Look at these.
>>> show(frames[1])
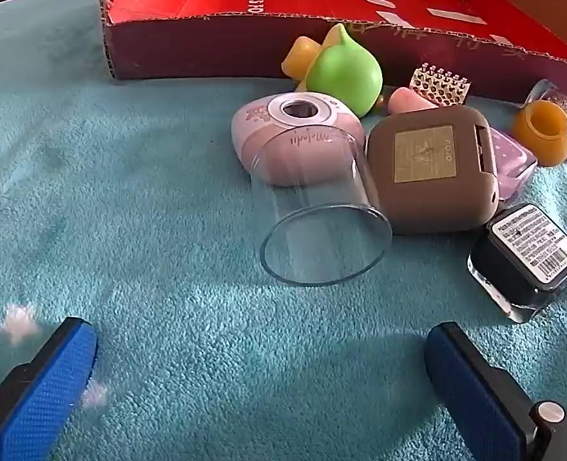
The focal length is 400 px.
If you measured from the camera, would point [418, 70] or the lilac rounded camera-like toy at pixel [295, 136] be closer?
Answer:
lilac rounded camera-like toy at pixel [295, 136]
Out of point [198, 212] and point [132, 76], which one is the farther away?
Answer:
point [132, 76]
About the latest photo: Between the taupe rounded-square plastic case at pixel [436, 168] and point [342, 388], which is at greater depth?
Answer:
taupe rounded-square plastic case at pixel [436, 168]
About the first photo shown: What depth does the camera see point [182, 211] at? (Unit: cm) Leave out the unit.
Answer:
14.0
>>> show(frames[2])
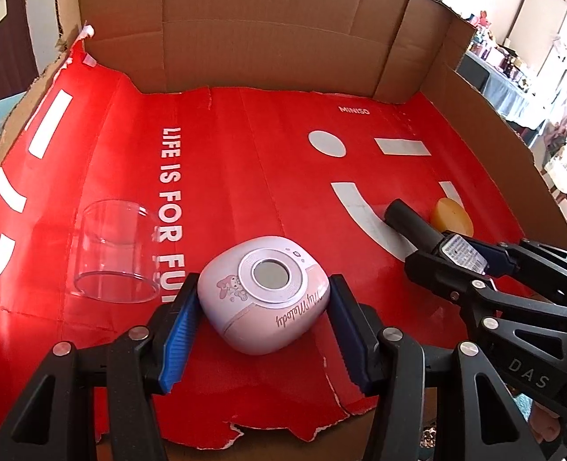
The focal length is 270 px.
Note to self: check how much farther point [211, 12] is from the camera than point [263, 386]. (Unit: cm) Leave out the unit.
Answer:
5.0
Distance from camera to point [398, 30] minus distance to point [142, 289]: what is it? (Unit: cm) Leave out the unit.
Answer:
7.7
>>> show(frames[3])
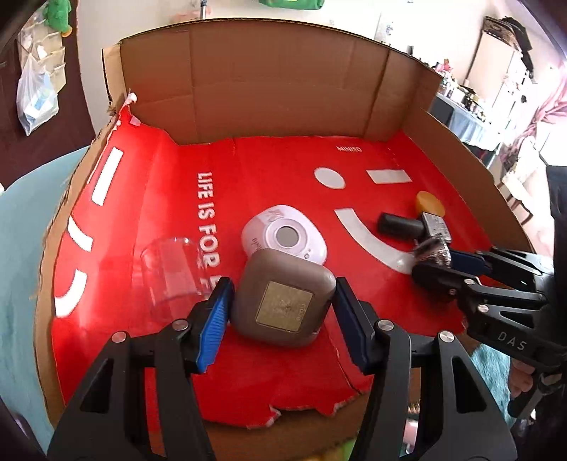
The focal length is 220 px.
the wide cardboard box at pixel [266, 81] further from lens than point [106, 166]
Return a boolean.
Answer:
true
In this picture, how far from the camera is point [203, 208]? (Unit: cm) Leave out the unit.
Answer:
16.7
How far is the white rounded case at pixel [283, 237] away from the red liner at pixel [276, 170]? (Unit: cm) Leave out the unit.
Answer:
9.8
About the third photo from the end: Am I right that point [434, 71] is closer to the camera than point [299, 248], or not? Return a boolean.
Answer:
false
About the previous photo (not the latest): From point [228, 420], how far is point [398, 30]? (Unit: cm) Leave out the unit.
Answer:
31.4
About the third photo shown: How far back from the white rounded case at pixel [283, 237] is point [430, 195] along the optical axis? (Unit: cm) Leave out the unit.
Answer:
7.0
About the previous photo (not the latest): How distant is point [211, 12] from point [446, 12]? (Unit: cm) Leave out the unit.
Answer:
23.3
